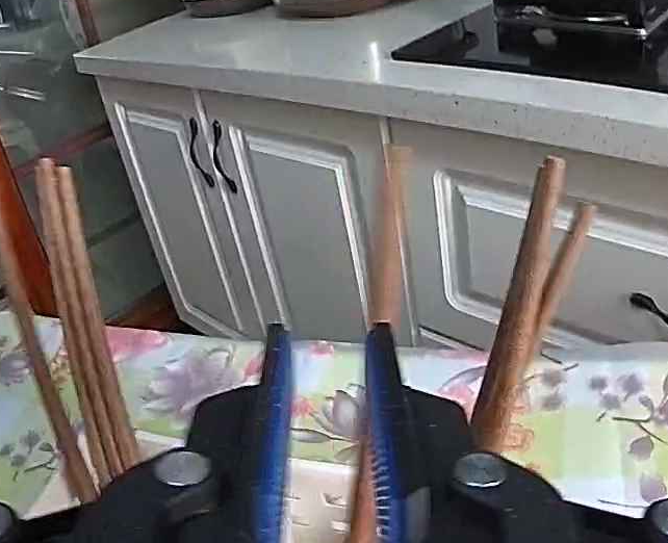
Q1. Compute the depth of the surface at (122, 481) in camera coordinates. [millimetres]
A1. 79 mm

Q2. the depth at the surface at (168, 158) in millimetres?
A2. 1157 mm

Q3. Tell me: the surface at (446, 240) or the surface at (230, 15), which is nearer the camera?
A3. The surface at (446, 240)

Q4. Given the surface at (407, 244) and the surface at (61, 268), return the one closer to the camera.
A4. The surface at (61, 268)

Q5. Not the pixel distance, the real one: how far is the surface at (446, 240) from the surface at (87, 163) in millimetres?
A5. 1034 mm

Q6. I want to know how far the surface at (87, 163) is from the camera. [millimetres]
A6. 1462 mm

